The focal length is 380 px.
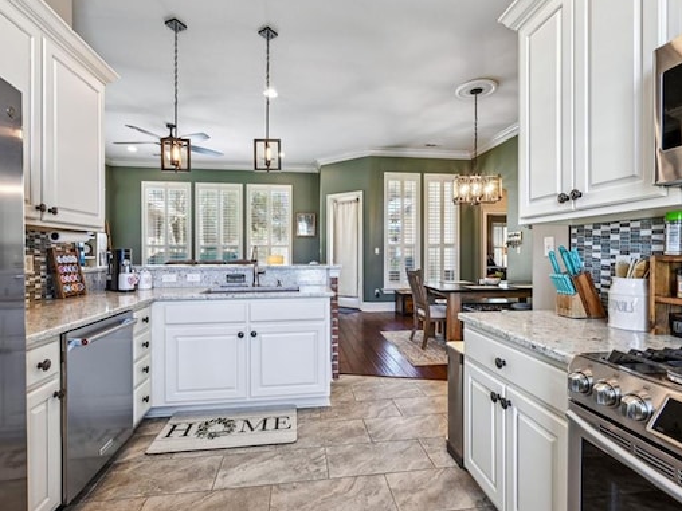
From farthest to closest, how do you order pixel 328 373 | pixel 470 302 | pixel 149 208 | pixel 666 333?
pixel 149 208
pixel 470 302
pixel 328 373
pixel 666 333

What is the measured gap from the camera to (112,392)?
2.07 meters

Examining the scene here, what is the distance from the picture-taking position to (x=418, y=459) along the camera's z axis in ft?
7.18

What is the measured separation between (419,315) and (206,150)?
413 cm

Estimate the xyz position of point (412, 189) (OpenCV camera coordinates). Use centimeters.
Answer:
(136, -125, 724)

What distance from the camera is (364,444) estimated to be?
7.77 feet

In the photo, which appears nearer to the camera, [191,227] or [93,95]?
[93,95]

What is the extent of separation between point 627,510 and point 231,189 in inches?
323

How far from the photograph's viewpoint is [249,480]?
201 centimetres

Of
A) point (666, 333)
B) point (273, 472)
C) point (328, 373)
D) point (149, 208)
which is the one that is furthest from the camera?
point (149, 208)

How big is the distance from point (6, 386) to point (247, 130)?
5372mm

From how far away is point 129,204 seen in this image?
8026 millimetres

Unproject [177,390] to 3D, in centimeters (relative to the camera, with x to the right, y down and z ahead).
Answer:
(-113, 94, 267)

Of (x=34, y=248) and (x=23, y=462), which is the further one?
(x=34, y=248)

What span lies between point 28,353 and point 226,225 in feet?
23.0

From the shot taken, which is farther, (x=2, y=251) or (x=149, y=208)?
(x=149, y=208)

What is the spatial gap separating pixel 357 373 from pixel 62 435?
8.09ft

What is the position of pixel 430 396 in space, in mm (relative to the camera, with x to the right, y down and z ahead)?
(721, 1138, 3108)

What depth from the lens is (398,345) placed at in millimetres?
4691

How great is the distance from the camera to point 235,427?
2580mm

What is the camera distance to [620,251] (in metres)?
1.78

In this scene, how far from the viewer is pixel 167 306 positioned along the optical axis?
2642 mm

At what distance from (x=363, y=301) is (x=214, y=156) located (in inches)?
149
